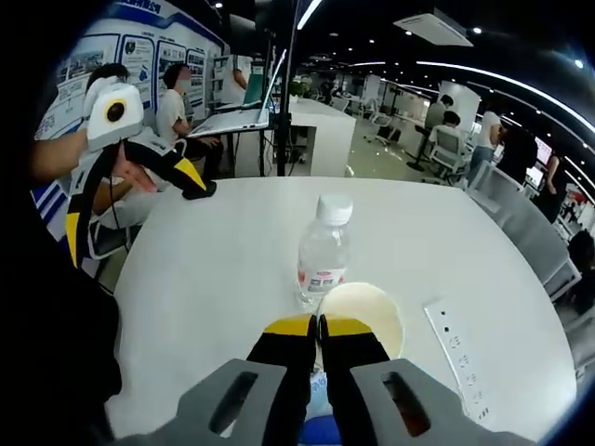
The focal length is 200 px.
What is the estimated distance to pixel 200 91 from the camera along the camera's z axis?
315.6 cm

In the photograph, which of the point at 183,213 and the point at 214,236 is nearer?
the point at 214,236

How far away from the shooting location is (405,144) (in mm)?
3716

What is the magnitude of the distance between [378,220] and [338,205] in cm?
33.3

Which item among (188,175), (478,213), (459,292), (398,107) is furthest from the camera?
(398,107)

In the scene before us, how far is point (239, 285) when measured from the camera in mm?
294

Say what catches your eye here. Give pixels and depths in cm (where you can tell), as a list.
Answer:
- white power strip (456,358): 20.9 cm
- bottle (323,251): 19.1 cm
- cup (367,314)

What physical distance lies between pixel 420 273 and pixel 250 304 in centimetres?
32.5

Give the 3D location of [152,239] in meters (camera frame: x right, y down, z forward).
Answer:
(-0.354, 0.026, 0.331)

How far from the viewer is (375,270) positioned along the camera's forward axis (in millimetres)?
349

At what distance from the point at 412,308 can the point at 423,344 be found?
0.234 ft

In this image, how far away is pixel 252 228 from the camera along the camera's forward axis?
39.9 cm

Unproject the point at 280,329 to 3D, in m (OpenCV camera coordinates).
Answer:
(-0.017, 0.054, 0.092)

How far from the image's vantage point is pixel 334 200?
173 millimetres

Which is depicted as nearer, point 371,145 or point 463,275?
point 463,275

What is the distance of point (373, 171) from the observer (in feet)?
8.69

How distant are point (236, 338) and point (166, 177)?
227 millimetres

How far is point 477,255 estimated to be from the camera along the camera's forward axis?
41.1cm
